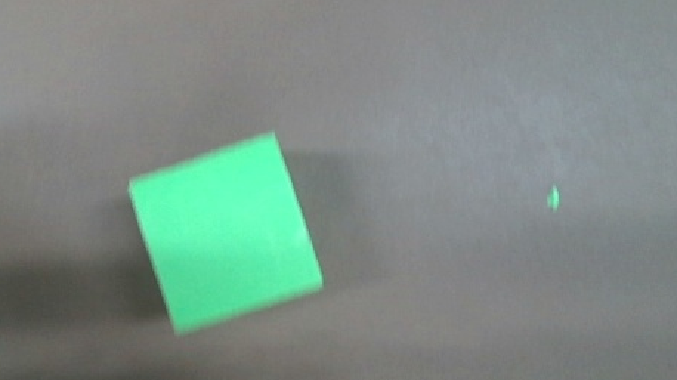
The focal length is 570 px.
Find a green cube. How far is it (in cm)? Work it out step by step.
Position in the image: (220, 219)
Endpoints: (200, 157), (251, 311)
Span in the image = √((251 - 200)² + (311 - 157)²) = 162 px
Physical span ≈ 6.1 cm
Distance = focal length · physical span / span in the image = 570 · 6.1 / 162 = 21.5 cm
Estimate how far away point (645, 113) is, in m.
0.27
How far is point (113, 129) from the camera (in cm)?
27.9
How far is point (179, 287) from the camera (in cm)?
21.4
